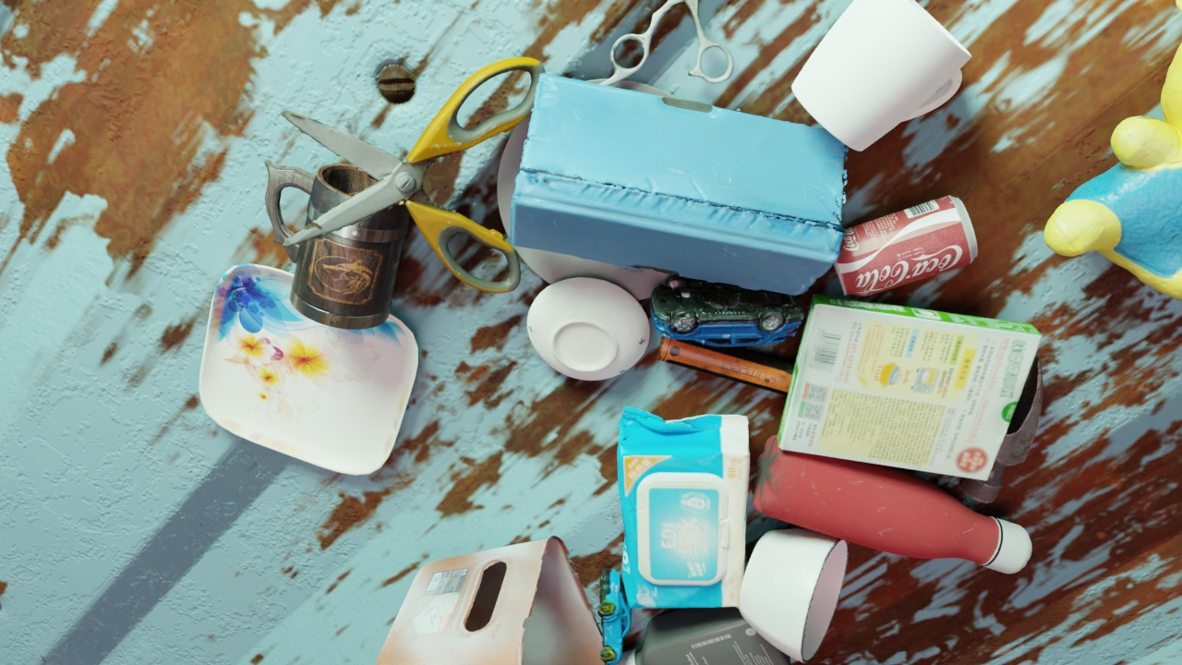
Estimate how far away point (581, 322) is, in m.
0.69
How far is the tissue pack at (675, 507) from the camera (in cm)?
76.0
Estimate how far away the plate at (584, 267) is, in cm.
66.1
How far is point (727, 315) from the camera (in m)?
0.65
